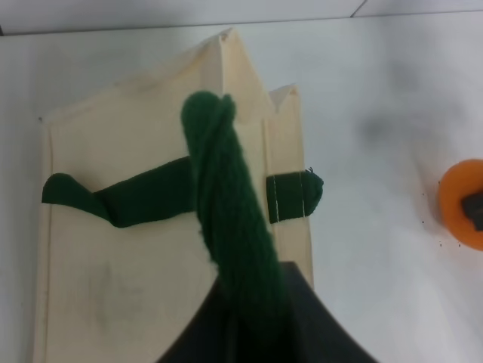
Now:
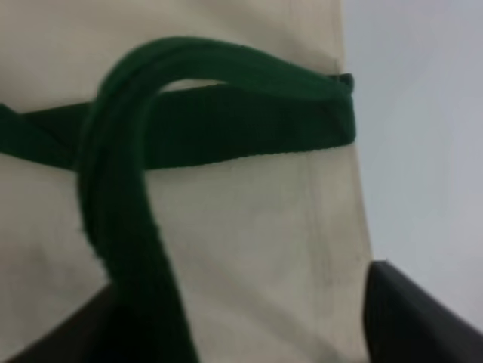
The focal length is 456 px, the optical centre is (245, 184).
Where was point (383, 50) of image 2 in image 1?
[335, 171]
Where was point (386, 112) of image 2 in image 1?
[338, 208]
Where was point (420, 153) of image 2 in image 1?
[364, 236]
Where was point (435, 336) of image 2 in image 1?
on the gripper
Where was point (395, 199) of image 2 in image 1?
[348, 266]
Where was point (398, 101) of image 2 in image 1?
[346, 202]
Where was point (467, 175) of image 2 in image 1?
[400, 255]
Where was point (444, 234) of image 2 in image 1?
[385, 296]
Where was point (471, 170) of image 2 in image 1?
[402, 252]
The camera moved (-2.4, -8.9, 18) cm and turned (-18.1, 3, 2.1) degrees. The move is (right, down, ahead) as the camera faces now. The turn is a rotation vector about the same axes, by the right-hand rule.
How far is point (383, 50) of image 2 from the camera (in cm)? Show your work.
Match in image 1: (335, 171)
Lens distortion: small
Without the rotation = (335, 171) rotated by (18.1, -3, -2.1) degrees = (312, 18)
Parallax in x = 312 - 383 = -71 px
Pixels from centre = 312 - 245 = 67 px
Depth = (focal length × move right - pixels from centre × move ahead) / parallax = (456 × (-2.4) - 67 × 18) / (-71) = (-1094.4 - 1206) / (-71) = -2300.4 / (-71) = 32.4 cm
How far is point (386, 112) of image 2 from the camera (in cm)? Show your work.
Match in image 1: (338, 208)
Lens distortion: small
Without the rotation = (338, 208) rotated by (18.1, -3, -2.1) degrees = (314, 58)
Parallax in x = 314 - 386 = -72 px
Pixels from centre = 314 - 245 = 69 px
Depth = (focal length × move right - pixels from centre × move ahead) / parallax = (456 × (-2.4) - 69 × 18) / (-72) = (-1094.4 - 1242) / (-72) = -2336.4 / (-72) = 32.5 cm
